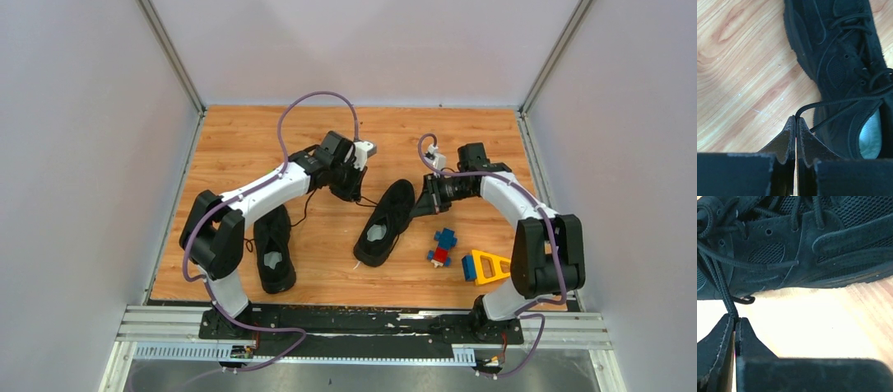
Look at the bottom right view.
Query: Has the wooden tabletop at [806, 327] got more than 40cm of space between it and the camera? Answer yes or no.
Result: No.
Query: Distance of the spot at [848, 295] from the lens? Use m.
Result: Approx. 0.222m.
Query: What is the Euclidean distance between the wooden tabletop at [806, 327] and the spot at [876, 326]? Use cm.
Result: Approx. 6.2cm.
